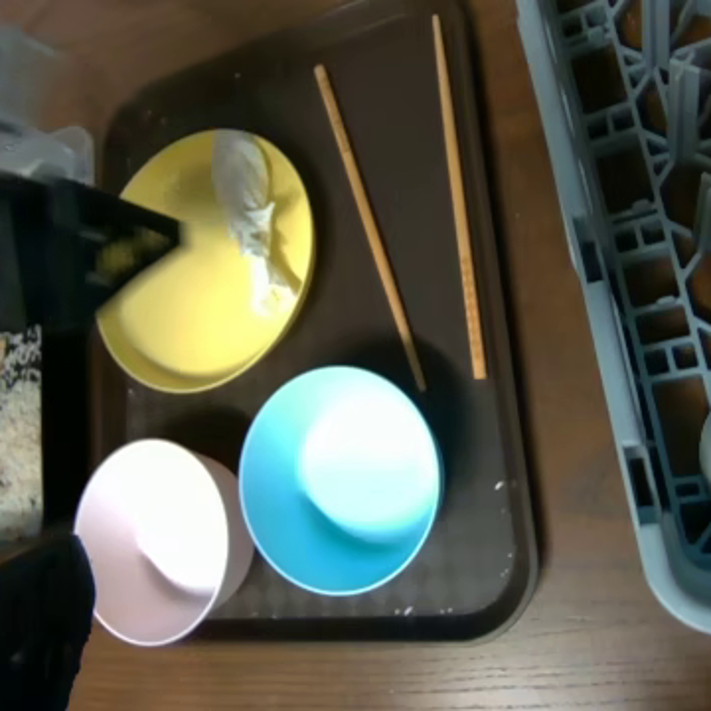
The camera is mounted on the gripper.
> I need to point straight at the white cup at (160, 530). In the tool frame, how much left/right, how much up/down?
left 158 millimeters, down 214 millimeters
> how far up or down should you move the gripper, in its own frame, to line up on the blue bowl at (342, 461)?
down 147 millimeters
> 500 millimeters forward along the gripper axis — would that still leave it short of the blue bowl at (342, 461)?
no
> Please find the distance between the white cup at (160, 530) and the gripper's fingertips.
approximately 376 millimeters
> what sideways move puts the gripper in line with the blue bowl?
left 33 millimeters
